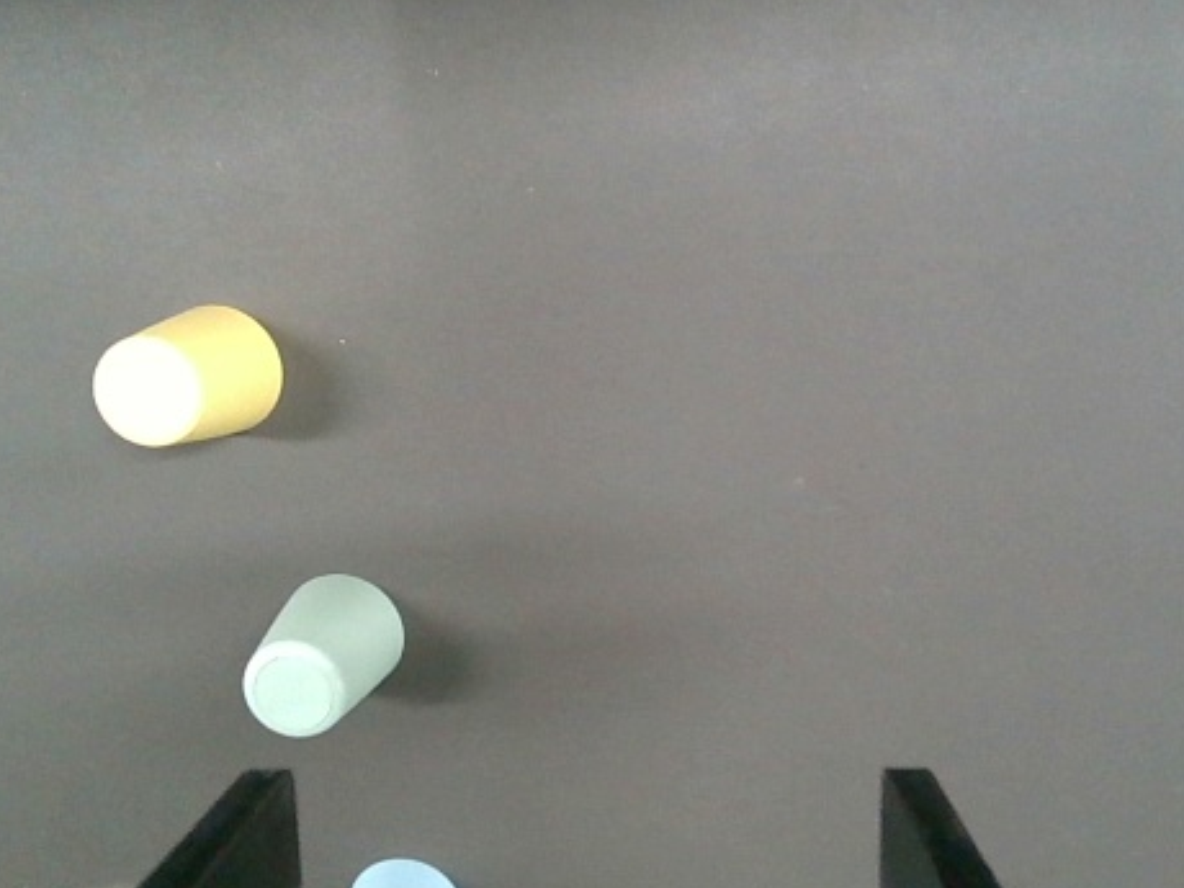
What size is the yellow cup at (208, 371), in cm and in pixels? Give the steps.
True span ≈ 10.2 cm
Edges: (95, 400), (280, 354)
Span in the image = √((280 − 95)² + (400 − 354)²) = 191 px
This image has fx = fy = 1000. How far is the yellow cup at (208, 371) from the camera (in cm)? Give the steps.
Depth = focal length × true span / span in the image = 1000 × 10.2 / 191 = 53.4 cm
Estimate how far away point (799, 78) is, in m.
0.536
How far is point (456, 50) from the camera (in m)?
0.538
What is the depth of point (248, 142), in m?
0.552
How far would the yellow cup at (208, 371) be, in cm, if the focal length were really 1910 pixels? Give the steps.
Depth = focal length × true span / span in the image = 1910 × 10.2 / 191 = 102.0 cm
